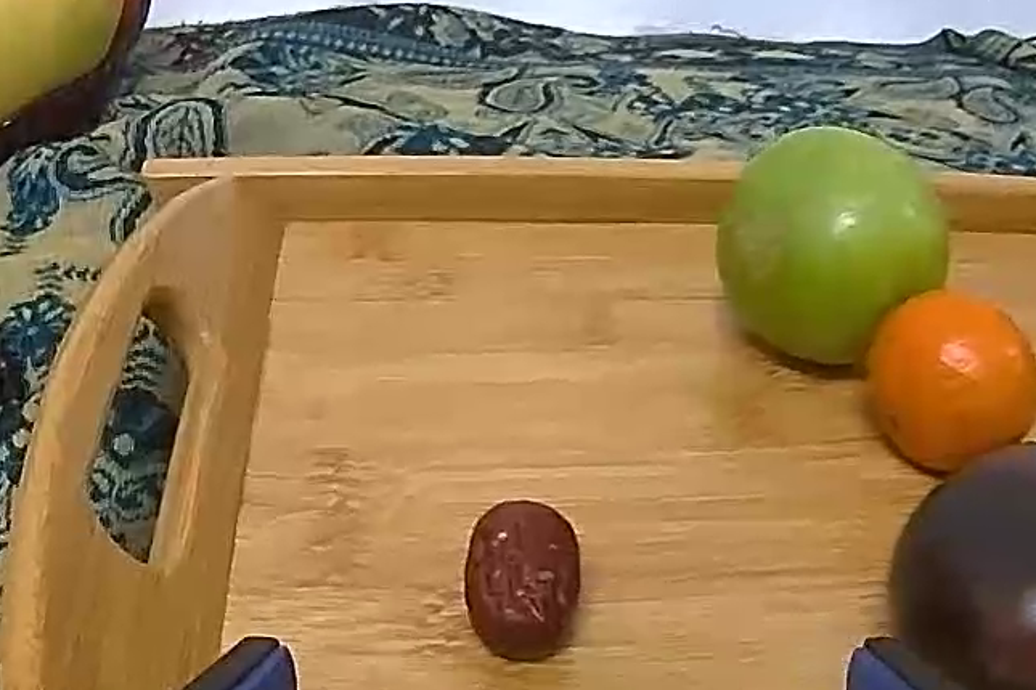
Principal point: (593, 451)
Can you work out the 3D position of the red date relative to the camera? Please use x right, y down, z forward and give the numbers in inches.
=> (-0.4, 1.5, 8.5)
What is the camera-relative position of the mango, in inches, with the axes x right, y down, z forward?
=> (-7.8, -5.1, 15.2)
